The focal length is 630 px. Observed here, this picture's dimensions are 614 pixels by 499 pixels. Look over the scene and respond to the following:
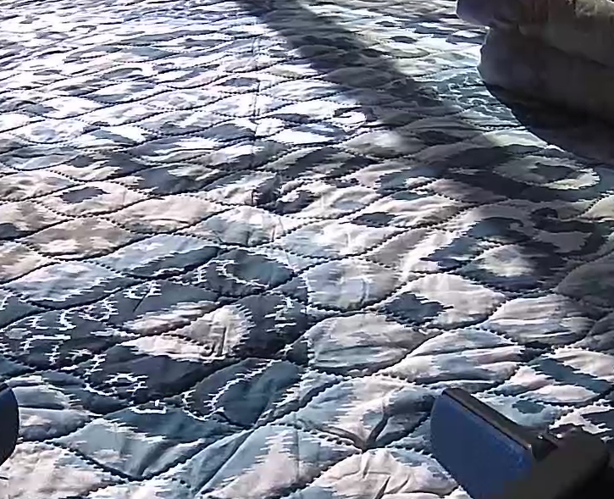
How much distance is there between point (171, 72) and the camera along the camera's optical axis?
2.041ft

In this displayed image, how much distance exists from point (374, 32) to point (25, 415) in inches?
23.19

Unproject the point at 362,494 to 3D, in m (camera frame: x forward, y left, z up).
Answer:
(0.277, -0.028, -0.113)

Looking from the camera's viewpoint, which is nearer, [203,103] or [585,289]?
[585,289]

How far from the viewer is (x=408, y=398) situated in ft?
1.042

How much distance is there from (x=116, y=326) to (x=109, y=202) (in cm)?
12.4

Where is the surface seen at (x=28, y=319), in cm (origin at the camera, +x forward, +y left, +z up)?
(34.8, 16.5, -4.3)

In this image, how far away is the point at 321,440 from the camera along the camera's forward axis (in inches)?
11.77

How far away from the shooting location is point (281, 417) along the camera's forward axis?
0.309 metres

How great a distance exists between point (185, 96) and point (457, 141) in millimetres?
257

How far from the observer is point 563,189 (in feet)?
1.526

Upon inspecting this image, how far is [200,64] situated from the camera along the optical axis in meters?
0.637

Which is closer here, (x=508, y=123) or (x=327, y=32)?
(x=508, y=123)

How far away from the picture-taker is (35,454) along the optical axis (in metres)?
0.283

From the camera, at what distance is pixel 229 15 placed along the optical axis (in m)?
0.762

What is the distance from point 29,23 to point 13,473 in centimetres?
71.5

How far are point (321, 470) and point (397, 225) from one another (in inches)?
7.60

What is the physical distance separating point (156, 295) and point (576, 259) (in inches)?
10.85

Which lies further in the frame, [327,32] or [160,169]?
[327,32]

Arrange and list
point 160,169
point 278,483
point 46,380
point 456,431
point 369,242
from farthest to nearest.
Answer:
point 160,169 → point 369,242 → point 46,380 → point 278,483 → point 456,431

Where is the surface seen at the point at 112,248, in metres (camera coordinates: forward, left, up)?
(0.404, 0.128, 0.000)

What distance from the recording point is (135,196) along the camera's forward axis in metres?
0.451

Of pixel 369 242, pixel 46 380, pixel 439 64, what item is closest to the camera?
pixel 46 380
